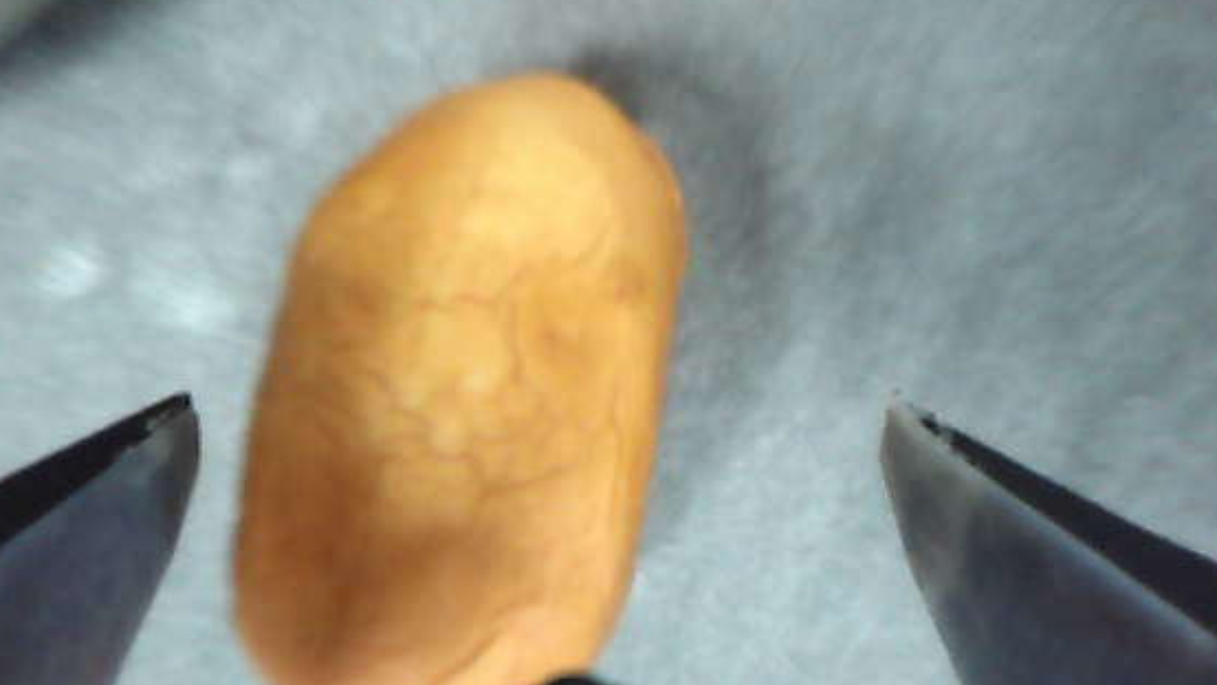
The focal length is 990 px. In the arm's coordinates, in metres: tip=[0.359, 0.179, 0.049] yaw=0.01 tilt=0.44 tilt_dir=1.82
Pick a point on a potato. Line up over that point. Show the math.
Potato: at (465, 410)
Going straight down, the gripper lands at: (560, 422)
Gap right in the image ≈ -0.009 m
Gap up in the image ≈ 0.004 m
Image right, in the arm's axes = (cos(yaw), sin(yaw)) = (cos(0.01), sin(0.01)) = (1.000, 0.010)
Image up, in the arm's axes = (-sin(yaw), cos(yaw)) = (-0.010, 1.000)
Move = gap right · image right + gap up · image up = -0.009 · (1.000, 0.010) + 0.004 · (-0.010, 1.000) = (-0.009, 0.004) m
Goal = tip + move = (0.359, 0.179) + (-0.009, 0.004) = (0.350, 0.183) m
Length of the move = √((-0.009)² + 0.004²) = 0.010 m
Lined up before the move (within 0.02 m)? 0.010 < 0.02, so yes
